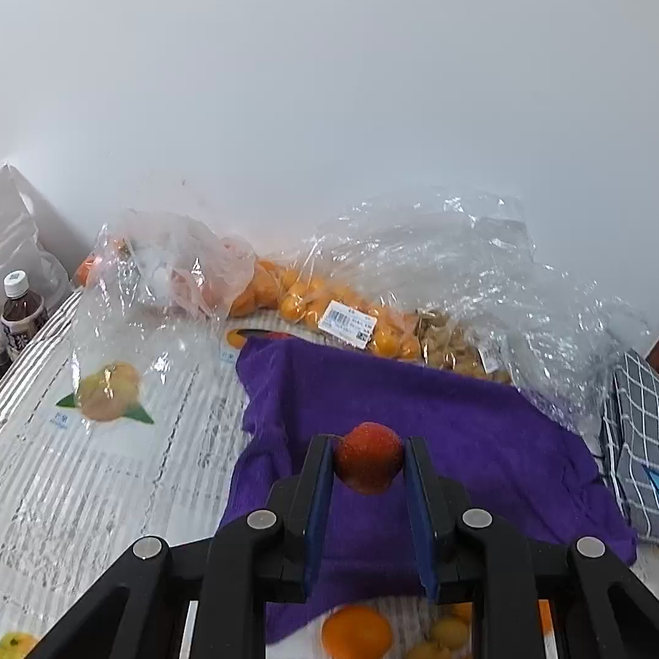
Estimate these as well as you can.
If this photo were rotated 180 degrees, which would then sit nearer the bottom edge, the large orange located at column 357, row 635 or the small red fruit located at column 371, row 452?
(A) the small red fruit
(B) the large orange

A

Cropping slivers off the image's lower edge, which object is lost sooner, the small red fruit located at column 371, row 452 or the large orange located at column 357, row 635?
(A) the small red fruit
(B) the large orange

B

If the image were mistakenly rotated a full 360 degrees, which side of centre would the purple towel located at column 521, row 466 land on, left or right?
(A) left
(B) right

B

